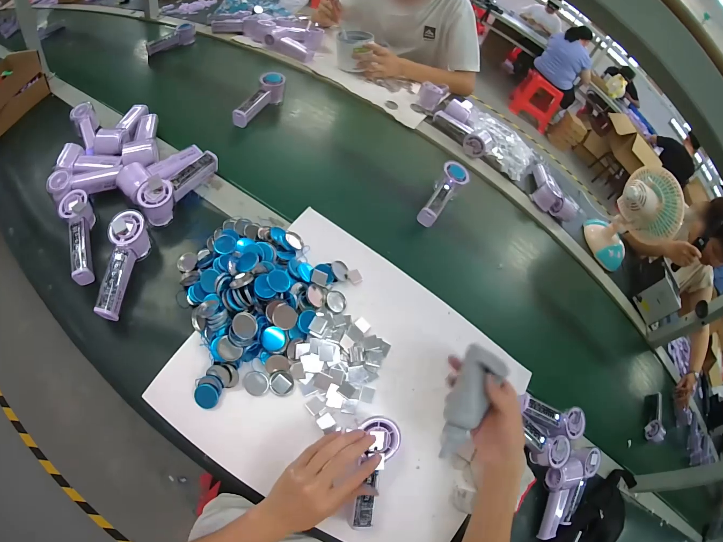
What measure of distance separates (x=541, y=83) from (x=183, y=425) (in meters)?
3.167

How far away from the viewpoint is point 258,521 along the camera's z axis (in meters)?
0.272

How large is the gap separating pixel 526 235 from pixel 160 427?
2.564 feet

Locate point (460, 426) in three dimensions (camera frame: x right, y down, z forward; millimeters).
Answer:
(126, 189, 360)

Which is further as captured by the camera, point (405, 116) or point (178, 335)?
point (405, 116)

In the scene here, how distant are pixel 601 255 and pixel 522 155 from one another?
348 millimetres

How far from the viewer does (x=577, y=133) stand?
219.3cm

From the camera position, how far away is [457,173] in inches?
23.73

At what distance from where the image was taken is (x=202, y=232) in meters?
0.448

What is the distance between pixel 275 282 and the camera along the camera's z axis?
0.414 meters

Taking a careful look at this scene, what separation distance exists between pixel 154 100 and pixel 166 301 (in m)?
0.674

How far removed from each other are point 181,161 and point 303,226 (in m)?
0.227

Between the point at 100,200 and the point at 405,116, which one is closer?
the point at 100,200

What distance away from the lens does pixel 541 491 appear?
42.0 centimetres

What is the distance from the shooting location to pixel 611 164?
7.377 ft

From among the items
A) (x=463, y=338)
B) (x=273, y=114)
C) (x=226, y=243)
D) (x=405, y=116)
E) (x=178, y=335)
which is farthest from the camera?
(x=405, y=116)

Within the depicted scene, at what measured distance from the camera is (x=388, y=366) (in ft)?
1.449

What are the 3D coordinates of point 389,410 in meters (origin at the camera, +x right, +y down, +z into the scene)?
(0.042, 0.188, 0.417)

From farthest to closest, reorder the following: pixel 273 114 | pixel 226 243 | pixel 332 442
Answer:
1. pixel 273 114
2. pixel 226 243
3. pixel 332 442

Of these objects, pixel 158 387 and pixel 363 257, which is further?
pixel 363 257

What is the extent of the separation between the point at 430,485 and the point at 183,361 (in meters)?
0.382

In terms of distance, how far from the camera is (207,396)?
0.347 m

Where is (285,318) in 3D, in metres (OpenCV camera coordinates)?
(-0.096, 0.061, 0.412)
